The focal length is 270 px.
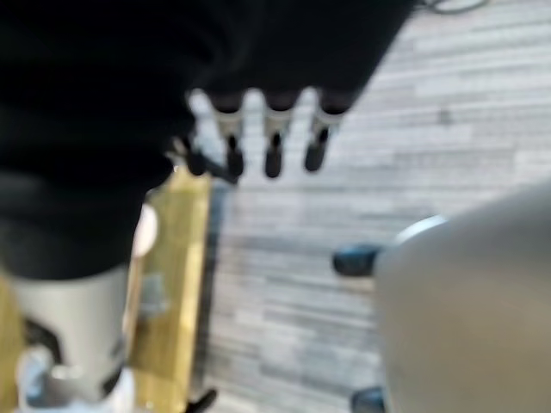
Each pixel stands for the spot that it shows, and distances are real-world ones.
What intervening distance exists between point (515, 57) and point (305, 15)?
73.0cm

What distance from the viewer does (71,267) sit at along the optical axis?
7.3cm

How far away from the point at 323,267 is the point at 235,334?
280mm

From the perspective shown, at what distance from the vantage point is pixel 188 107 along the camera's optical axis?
0.065 meters

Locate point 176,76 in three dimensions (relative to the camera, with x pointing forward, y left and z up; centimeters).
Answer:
(5.7, 1.8, 3.0)

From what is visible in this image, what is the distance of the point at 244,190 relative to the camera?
71.6 cm

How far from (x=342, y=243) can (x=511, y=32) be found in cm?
54.5

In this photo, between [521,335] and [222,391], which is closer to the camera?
[521,335]

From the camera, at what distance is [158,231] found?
26.12 inches

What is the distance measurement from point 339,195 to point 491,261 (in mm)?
479

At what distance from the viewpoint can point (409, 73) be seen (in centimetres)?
59.8

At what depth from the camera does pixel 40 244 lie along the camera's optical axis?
0.066 meters

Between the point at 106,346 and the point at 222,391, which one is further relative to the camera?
the point at 222,391

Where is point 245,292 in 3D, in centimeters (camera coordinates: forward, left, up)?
(68.0, 4.2, -18.4)

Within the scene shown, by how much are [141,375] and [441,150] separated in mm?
828

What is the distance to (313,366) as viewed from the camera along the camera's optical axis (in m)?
0.604

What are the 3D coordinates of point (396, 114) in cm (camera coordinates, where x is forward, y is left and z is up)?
(59.7, -29.3, 23.0)

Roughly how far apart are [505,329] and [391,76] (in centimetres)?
62.3

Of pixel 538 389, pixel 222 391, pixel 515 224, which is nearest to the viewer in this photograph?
pixel 538 389

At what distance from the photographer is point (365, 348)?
1.861 ft

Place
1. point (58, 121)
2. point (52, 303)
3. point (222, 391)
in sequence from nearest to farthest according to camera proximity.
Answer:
point (58, 121) → point (52, 303) → point (222, 391)

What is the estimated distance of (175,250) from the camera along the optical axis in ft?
2.096

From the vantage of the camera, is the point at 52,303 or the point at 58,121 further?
the point at 52,303
